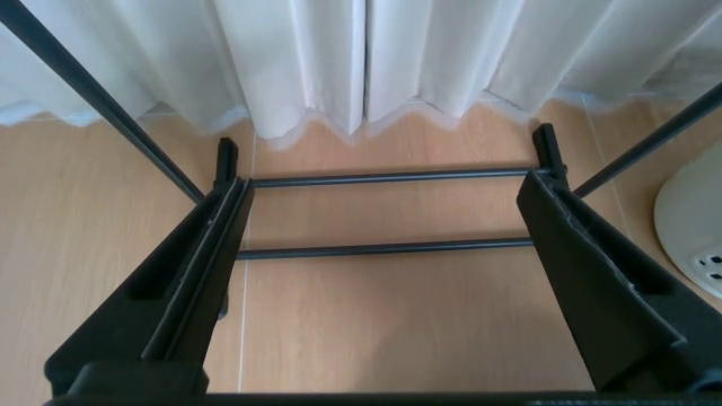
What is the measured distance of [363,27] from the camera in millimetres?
615

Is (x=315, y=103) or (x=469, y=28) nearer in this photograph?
(x=469, y=28)

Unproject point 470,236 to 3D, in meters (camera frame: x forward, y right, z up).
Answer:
(0.800, 0.245, -0.071)

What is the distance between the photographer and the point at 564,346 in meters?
0.712

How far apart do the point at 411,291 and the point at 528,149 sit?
1.481ft

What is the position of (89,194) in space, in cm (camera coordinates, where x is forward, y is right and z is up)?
(85.6, -63.0, 2.1)

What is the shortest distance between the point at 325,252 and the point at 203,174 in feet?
1.158

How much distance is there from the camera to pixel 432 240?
2.616 feet

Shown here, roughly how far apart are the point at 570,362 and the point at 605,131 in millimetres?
566

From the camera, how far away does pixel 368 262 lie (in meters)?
0.785

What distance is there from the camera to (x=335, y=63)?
0.692 metres

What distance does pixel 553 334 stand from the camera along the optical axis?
0.722 metres

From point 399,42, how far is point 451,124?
297mm

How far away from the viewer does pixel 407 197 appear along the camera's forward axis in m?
0.838

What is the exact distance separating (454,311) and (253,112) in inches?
23.14

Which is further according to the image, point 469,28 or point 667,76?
point 667,76

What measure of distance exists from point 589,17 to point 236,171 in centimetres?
76.7

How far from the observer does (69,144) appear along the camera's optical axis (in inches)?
35.97

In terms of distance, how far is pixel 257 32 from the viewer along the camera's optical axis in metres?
0.624

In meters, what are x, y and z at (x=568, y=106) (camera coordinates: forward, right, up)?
(0.937, 0.538, 0.249)
